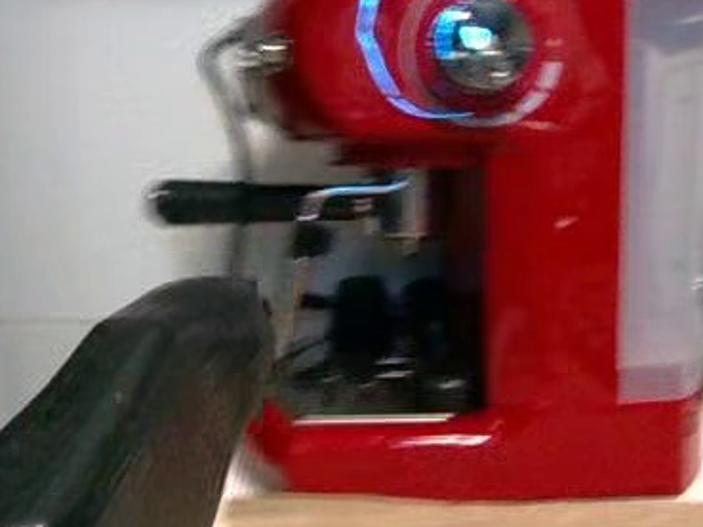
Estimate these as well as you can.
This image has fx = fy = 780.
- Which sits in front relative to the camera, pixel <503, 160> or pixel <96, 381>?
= pixel <96, 381>
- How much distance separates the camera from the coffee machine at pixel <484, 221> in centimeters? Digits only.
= 39.4
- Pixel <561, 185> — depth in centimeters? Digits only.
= 37.4
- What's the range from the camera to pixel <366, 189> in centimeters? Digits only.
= 41.9
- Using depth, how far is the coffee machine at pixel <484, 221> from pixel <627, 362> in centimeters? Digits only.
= 10.3
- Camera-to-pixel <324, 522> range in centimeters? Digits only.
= 38.1
